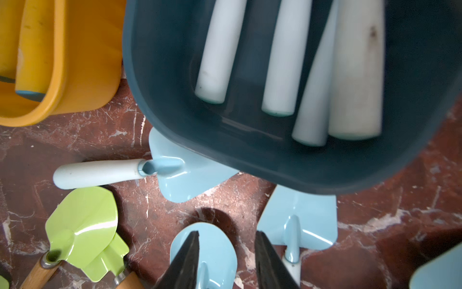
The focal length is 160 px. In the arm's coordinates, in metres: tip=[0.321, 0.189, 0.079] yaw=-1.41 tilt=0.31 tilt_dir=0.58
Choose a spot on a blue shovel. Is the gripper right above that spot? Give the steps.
Blue shovel: at (217, 248)
Where the gripper would land: (237, 184)
Gap right in the picture ≈ -0.019 m
Gap up in the picture ≈ -0.063 m
Picture right, in the arm's axes = (cos(yaw), sin(yaw)) = (cos(-1.41), sin(-1.41)) = (0.160, -0.987)
Picture up, in the arm's axes = (-sin(yaw), cos(yaw)) = (0.987, 0.160)
Move = gap right · picture right + gap up · picture up = -0.019 · (0.160, -0.987) + (-0.063) · (0.987, 0.160) = (-0.065, 0.009) m
Target = tip + move = (0.321, 0.189) + (-0.065, 0.009) = (0.256, 0.198) m
Length of the move = √((-0.065)² + 0.009²) = 0.066 m
Lined up (within 0.02 m)? 0.066 ≥ 0.02, so no
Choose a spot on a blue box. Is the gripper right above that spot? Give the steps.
Blue box: at (160, 112)
Where the gripper would land: (237, 184)
Gap right in the picture ≈ -0.044 m
Gap up in the picture ≈ 0.067 m
Picture right, in the arm's axes = (cos(yaw), sin(yaw)) = (cos(-1.41), sin(-1.41)) = (0.160, -0.987)
Picture up, in the arm's axes = (-sin(yaw), cos(yaw)) = (0.987, 0.160)
Move = gap right · picture right + gap up · picture up = -0.044 · (0.160, -0.987) + 0.067 · (0.987, 0.160) = (0.059, 0.054) m
Target = tip + move = (0.321, 0.189) + (0.059, 0.054) = (0.380, 0.243) m
Length of the move = √(0.059² + 0.054²) = 0.080 m
Lined up (within 0.02 m)? 0.080 ≥ 0.02, so no
